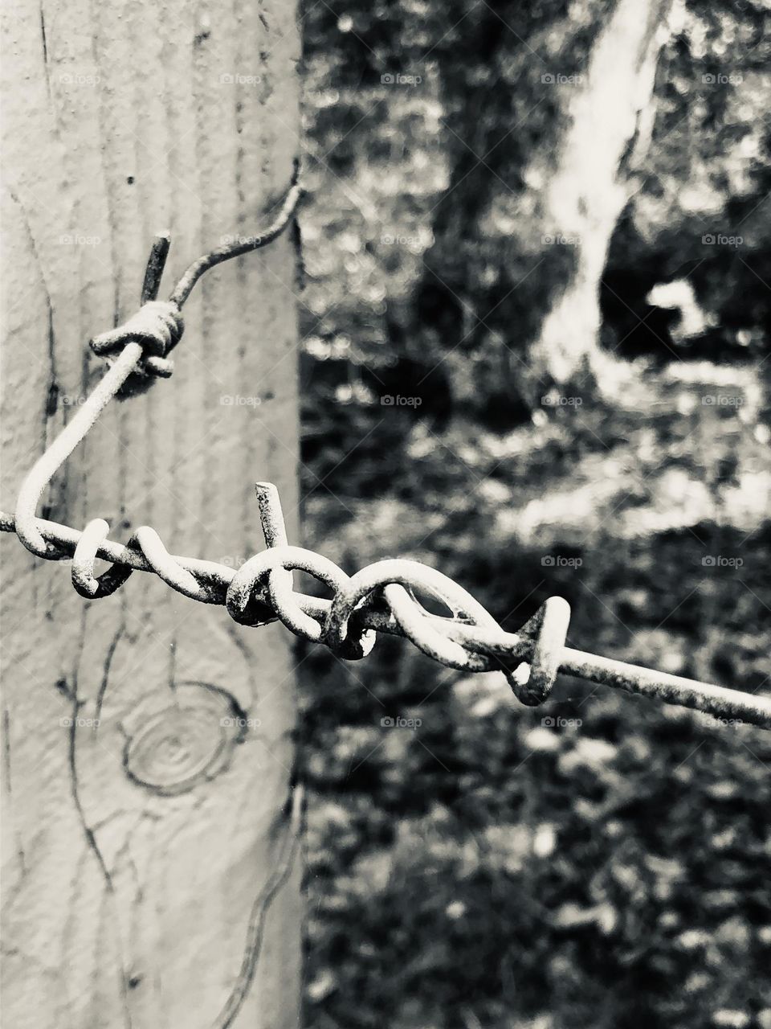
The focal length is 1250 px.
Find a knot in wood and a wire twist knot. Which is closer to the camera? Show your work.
Knot in wood: pixel (182, 738), depth: about 25.6 cm
Wire twist knot: pixel (147, 334), depth: about 22.9 cm
Comparison: 22.9 < 25.6
Closer to the camera: wire twist knot
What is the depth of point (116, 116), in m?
0.231
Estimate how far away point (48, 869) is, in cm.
24.4
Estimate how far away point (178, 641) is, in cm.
25.3
